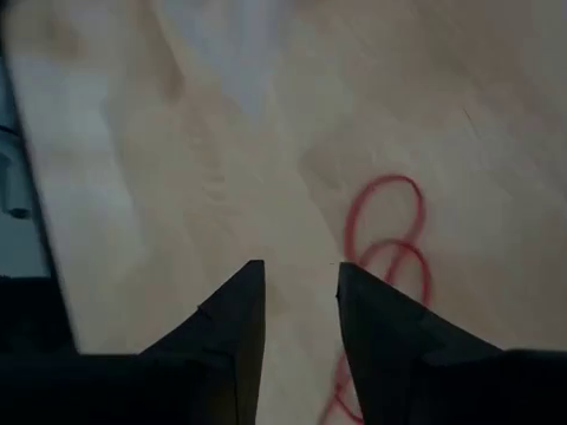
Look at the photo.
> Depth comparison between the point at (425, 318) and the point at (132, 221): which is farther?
The point at (132, 221).
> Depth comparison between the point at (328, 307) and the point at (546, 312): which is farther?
The point at (328, 307).
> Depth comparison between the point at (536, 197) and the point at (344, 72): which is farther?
The point at (344, 72).
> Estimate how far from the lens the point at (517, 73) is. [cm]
15.4 cm.
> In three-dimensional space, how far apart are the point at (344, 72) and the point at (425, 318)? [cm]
15.0 cm.
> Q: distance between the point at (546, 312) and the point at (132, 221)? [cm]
24.6 cm.
